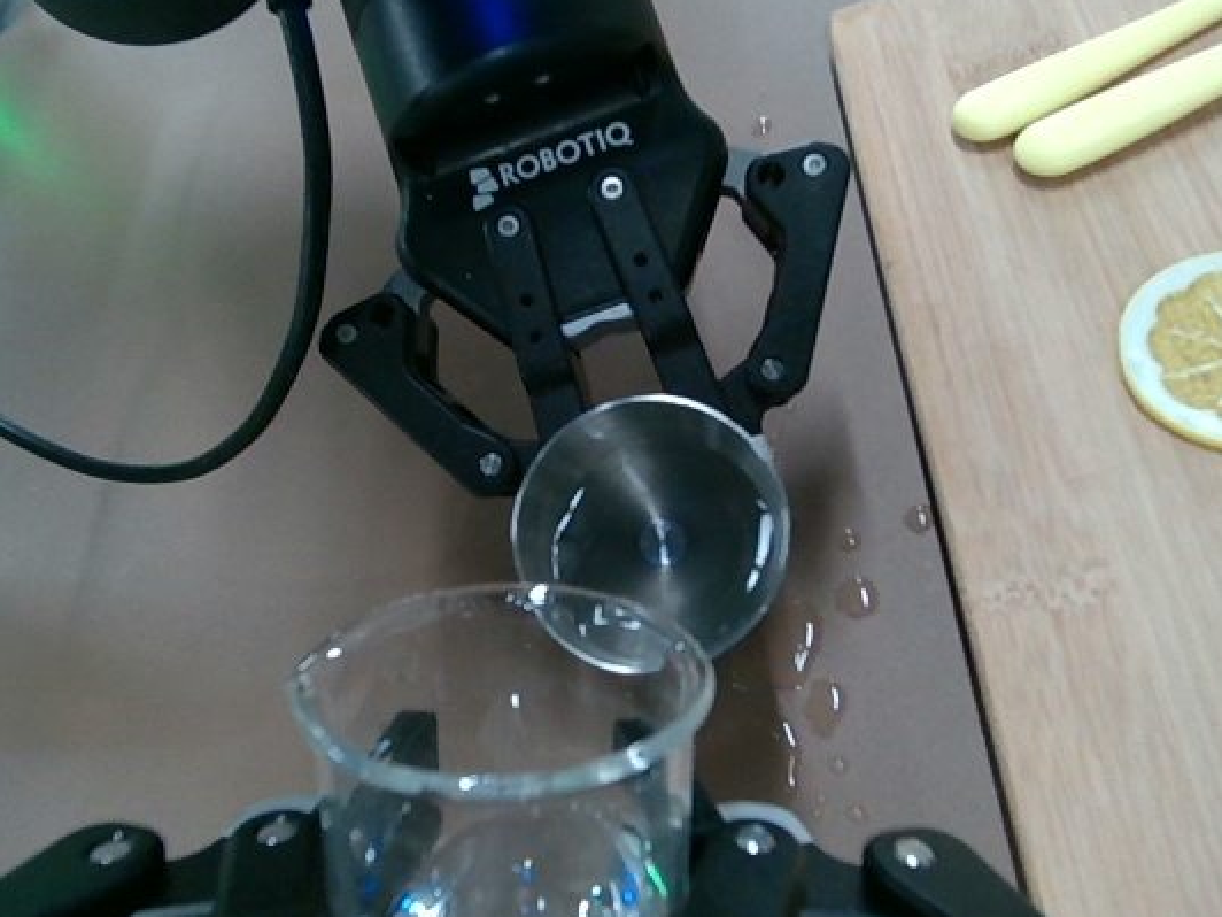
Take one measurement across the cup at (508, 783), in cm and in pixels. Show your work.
Physical size ≈ 4.4 cm
Opposite edges: (322, 783), (690, 783)
Apparent size = 690 - 322 = 368 px
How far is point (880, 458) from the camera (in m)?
0.27
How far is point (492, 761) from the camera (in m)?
0.15
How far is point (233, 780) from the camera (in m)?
0.31
